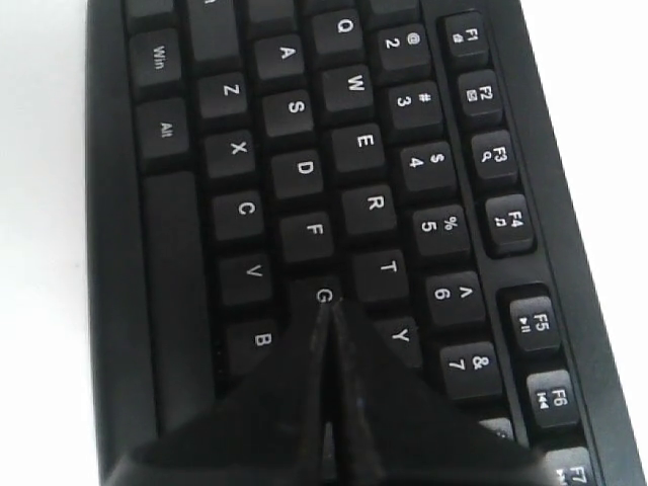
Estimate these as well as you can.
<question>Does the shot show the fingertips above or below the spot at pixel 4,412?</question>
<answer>above</answer>
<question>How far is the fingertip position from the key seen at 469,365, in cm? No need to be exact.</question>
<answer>4</answer>
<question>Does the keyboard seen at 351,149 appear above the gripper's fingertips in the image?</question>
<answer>yes</answer>
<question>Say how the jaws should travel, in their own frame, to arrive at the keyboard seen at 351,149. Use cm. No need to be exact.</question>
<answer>right: 1, up: 4, forward: 4</answer>
